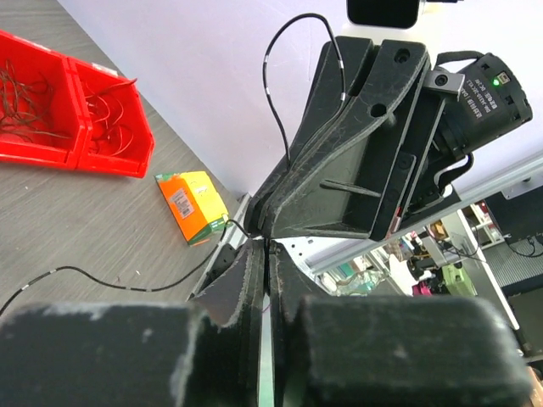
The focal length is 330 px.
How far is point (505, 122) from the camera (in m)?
0.221
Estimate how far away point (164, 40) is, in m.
0.730
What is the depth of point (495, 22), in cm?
60.1
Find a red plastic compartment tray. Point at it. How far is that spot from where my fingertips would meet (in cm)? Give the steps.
Where the fingertips would meet: at (264, 246), depth ≈ 14.9 cm
Red plastic compartment tray: at (120, 142), depth ≈ 59.6 cm
Ahead = object depth − fingertip depth = 59.6 − 14.9 = 44.7 cm
Right of the fingertips ≈ -27.1 cm
Down from the fingertips ≈ -13.2 cm
Total distance = √(ahead² + right² + down²) = √(44.7² + (-27.1)² + (-13.2)²) = 53.9 cm
